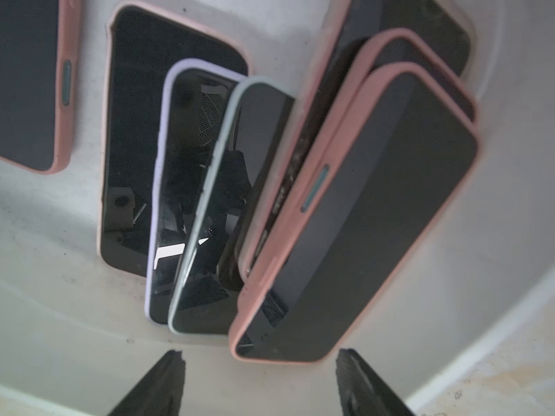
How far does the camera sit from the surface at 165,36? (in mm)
That's 118 mm.
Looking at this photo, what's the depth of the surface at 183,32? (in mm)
The depth is 119 mm.
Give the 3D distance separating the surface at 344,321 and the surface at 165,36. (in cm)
I get 18.1 cm.
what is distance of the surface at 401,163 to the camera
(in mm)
Roughly 108 mm.
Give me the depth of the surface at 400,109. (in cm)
Looks like 9.7 cm.
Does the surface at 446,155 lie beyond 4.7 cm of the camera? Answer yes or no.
yes
